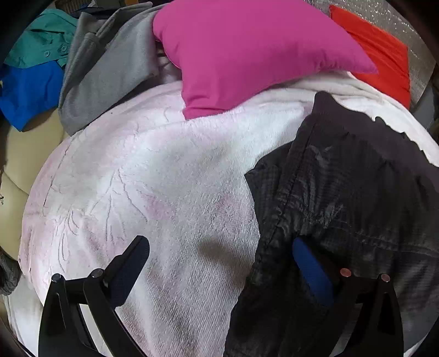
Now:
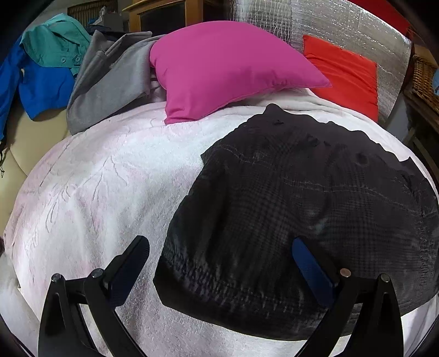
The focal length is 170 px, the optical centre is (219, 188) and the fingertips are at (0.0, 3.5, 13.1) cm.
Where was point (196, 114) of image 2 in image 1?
[226, 104]
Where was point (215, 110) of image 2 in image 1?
[251, 97]
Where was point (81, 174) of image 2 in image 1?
[85, 193]
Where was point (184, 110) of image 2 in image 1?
[209, 99]
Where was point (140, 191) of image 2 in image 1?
[168, 235]
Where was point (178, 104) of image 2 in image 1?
[200, 91]
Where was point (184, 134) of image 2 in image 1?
[215, 135]
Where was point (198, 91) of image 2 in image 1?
[228, 73]
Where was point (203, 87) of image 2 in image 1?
[234, 68]
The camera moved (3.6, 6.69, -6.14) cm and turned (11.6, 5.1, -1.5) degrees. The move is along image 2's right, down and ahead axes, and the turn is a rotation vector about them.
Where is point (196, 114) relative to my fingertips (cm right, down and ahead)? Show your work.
In image 1: (226, 104)
Lens distortion: small
Corrected for the turn = (226, 104) rotated by (-11.6, -5.1, 1.5) degrees = (212, 143)
Parallax in y = 143 - 114 = 29 px
Pixels from centre = 143 - 188 = -45 px
Depth = (focal length * move down - pixels from centre * move ahead) / parallax = (170 * 6.69 - (-45) * (-6.14)) / 29 = (1137.3 - 276.3) / 29 = 861 / 29 = 29.7 cm
Right of the camera ≈ -4.3 cm
Down from the camera ≈ -13.9 cm
Offset = (right, down, depth) - fingertips = (-4.3, -13.9, 29.7) - (0.0, 3.5, 13.1) = (-4.3, -17.4, 16.6) cm
Between the fingers? no
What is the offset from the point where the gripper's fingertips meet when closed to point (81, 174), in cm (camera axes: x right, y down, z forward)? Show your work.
In image 1: (85, 193)
Lens distortion: too large to triangulate
Depth ≈ 22.2 cm
Right of the camera ≈ -24.2 cm
Down from the camera ≈ -2.4 cm
Offset = (right, down, depth) - fingertips = (-24.2, -2.4, 22.2) - (0.0, 3.5, 13.1) = (-24.2, -5.9, 9.1) cm
Between the fingers? no
